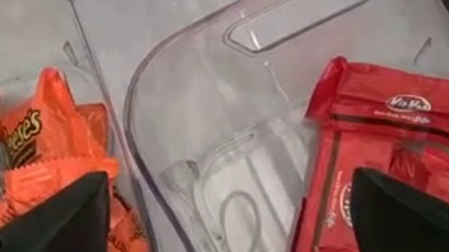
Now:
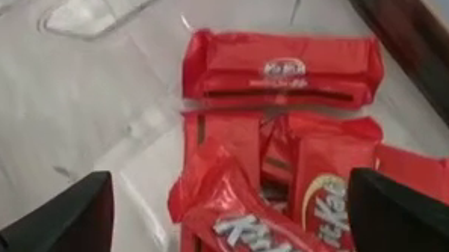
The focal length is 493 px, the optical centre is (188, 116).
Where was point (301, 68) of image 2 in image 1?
[426, 106]
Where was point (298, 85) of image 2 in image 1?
[420, 121]
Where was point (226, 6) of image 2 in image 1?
[353, 38]
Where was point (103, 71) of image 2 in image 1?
[232, 81]
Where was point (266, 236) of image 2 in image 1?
hidden
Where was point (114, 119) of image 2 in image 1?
[237, 126]
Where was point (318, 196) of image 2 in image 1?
hidden
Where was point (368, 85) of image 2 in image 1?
out of view
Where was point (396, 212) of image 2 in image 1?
on the gripper
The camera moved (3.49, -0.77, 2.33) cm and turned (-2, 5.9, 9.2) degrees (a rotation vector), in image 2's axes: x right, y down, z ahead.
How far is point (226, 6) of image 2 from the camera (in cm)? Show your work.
Match in image 1: (353, 38)
Lens distortion: small
Without the rotation = (353, 38) rotated by (2, -5.9, -9.2) degrees = (284, 2)
Parallax in x = 284 − 226 = 58 px
Pixels from centre = 284 − 188 = 96 px
Depth = (focal length × move right − pixels from centre × move ahead) ÷ parallax = (493 × 3.49 − 96 × 2.33) ÷ 58 = (1720.57 − 223.68) ÷ 58 = 1496.89 ÷ 58 = 25.8 cm
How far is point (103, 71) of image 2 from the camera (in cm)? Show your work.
Match in image 1: (232, 81)
Lens distortion: small
Without the rotation = (232, 81) rotated by (2, -5.9, -9.2) degrees = (174, 61)
Parallax in x = 174 − 103 = 71 px
Pixels from centre = 174 − 188 = -14 px
Depth = (focal length × move right − pixels from centre × move ahead) ÷ parallax = (493 × 3.49 − (-14) × 2.33) ÷ 71 = (1720.57 − (-32.62)) ÷ 71 = 1753.19 ÷ 71 = 24.7 cm
